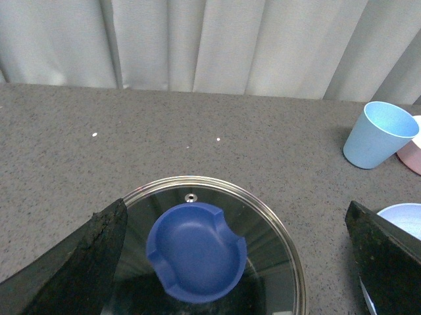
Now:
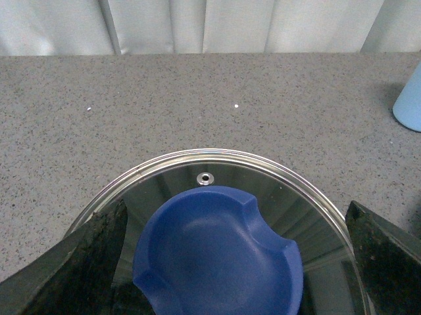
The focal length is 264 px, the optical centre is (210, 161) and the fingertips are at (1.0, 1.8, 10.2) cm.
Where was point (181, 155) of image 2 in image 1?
[173, 180]
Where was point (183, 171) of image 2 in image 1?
[173, 192]
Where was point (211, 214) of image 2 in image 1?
[194, 220]
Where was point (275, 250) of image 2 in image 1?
[232, 242]
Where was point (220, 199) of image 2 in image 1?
[200, 211]
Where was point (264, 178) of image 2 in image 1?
[233, 200]
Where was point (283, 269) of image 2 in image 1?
[236, 254]
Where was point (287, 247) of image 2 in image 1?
[239, 241]
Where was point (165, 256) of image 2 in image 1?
[165, 244]
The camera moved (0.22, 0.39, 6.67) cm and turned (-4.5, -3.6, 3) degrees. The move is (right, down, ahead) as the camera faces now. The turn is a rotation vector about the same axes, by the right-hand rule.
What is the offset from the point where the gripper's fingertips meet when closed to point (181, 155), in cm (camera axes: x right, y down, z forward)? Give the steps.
Match in image 1: (173, 180)
Lens distortion: small, but there's too little parallax to triangulate reliably
Depth ≈ 16.5 cm
Right of the camera = (x − centre x) × depth ÷ focal length = (181 − 210) × 16.5 ÷ 264 = -1.8 cm
Down from the camera = (y − centre y) × depth ÷ focal length = (155 − 161) × 16.5 ÷ 264 = -0.4 cm
From the fingertips = (right, down, depth) − fingertips = (-1.8, -0.4, 16.5) − (1.0, 1.8, 10.2) = (-2.8, -2.2, 6.3) cm
Between the fingers? no
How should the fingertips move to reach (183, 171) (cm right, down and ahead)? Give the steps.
Match in image 1: (173, 192)
Lens distortion: small
Corrected for the turn = (173, 192) rotated by (4.5, 3.6, -3) degrees = (191, 172)
Disparity in x = 191 − 183 = 8 px, too small to triangulate
Depth ≈ 16.0 cm
Right of the camera = (x − centre x) × depth ÷ focal length = (183 − 210) × 16.0 ÷ 264 = -1.6 cm
Down from the camera = (y − centre y) × depth ÷ focal length = (171 − 161) × 16.0 ÷ 264 = 0.6 cm
From the fingertips = (right, down, depth) − fingertips = (-1.6, 0.6, 16.0) − (1.0, 1.8, 10.2) = (-2.6, -1.2, 5.8) cm
Between the fingers? no
